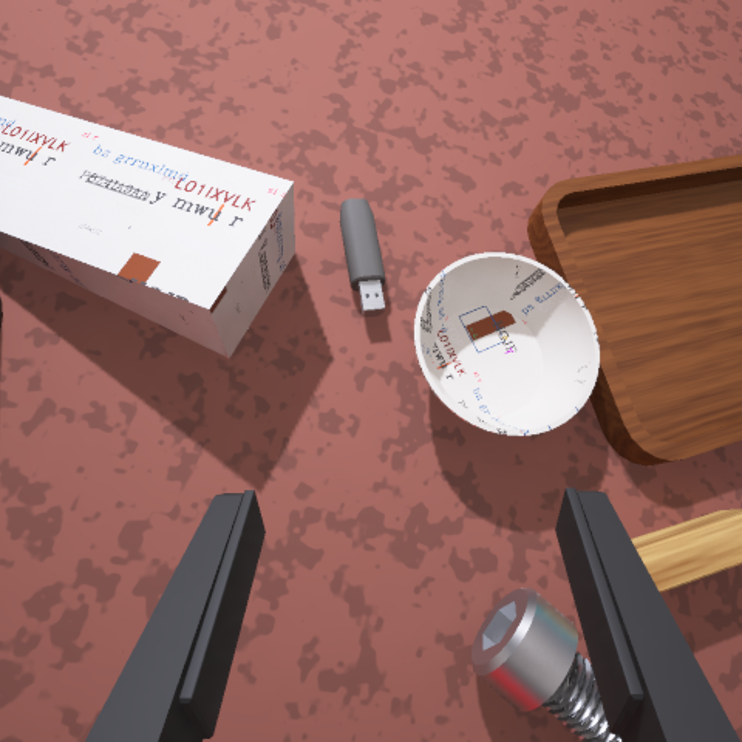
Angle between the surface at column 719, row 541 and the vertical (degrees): 90
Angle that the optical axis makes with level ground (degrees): 71
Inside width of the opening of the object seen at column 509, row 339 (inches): 2.5
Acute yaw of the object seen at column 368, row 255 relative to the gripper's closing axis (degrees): 80
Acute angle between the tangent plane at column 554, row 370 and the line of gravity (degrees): 30
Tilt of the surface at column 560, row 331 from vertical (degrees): 27
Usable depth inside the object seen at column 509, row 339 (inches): 0.9
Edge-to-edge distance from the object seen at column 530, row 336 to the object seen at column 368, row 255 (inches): 0.6
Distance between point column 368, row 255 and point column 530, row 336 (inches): 2.8
